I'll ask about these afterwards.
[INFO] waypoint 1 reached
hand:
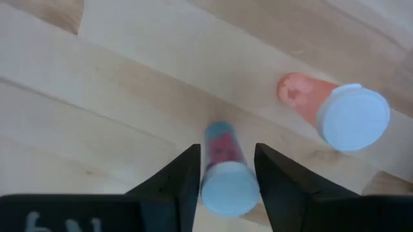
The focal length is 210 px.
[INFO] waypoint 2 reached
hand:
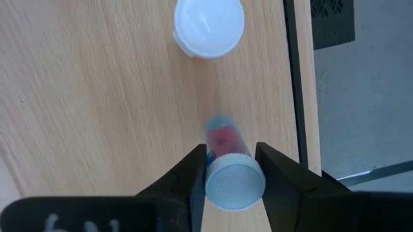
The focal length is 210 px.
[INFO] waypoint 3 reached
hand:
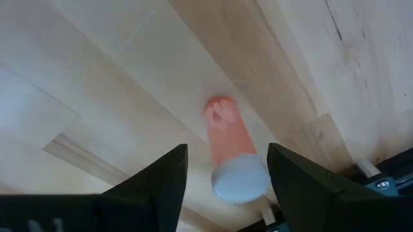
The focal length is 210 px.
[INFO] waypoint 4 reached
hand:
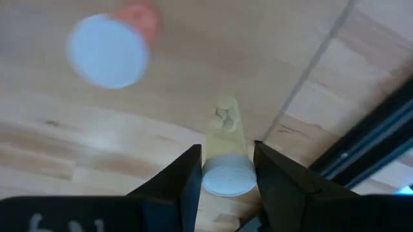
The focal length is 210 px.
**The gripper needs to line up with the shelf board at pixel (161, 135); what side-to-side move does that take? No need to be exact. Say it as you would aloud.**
Left: seven centimetres

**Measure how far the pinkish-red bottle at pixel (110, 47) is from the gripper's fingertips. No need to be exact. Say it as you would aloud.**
Seven centimetres

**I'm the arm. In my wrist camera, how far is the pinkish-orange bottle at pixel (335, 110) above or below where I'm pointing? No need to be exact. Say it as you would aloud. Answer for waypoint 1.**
Up: three centimetres

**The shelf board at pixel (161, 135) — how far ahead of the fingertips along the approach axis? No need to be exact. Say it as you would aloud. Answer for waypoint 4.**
Thirteen centimetres

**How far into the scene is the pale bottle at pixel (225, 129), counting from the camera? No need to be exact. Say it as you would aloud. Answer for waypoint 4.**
Eleven centimetres

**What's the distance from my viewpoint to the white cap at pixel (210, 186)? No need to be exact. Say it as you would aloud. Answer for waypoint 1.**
Eight centimetres

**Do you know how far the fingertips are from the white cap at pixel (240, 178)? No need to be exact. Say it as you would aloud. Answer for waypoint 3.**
Two centimetres

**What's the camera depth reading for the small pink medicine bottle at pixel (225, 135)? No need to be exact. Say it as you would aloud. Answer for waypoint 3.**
Eleven centimetres

